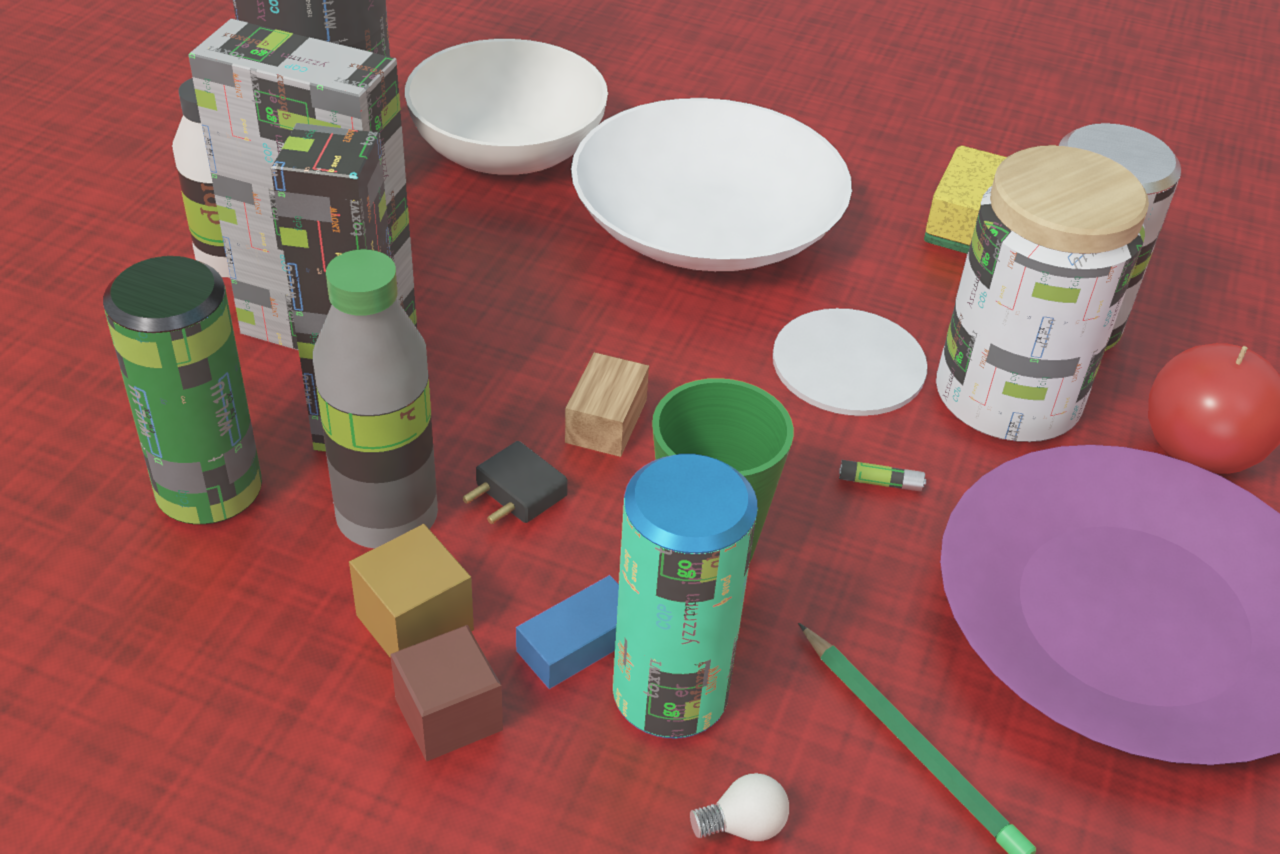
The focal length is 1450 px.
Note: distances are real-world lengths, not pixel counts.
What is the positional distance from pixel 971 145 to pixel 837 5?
0.21m

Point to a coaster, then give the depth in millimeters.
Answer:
[849,362], 833 millimeters

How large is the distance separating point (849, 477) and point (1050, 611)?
0.12 metres

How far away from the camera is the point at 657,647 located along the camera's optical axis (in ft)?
1.98

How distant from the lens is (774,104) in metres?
1.04

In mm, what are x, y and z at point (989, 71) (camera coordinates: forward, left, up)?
(1085, -262, 266)

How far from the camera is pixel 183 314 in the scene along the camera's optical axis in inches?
25.09

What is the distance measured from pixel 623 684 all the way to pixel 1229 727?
274 millimetres

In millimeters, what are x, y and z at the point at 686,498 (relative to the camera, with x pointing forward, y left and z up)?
(572, -18, -28)

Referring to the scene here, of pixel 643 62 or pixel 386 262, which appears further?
pixel 643 62

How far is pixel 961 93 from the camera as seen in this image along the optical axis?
106.0 centimetres

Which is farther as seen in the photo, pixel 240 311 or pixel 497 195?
pixel 497 195

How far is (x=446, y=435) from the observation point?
781mm

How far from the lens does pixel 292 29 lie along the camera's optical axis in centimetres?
82.0

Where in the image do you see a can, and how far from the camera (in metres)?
(681, 592), 0.574 metres

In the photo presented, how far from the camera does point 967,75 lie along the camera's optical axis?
3.541 feet

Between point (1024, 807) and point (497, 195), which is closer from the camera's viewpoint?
point (1024, 807)

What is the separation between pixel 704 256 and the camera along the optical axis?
842mm

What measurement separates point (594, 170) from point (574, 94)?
0.10m
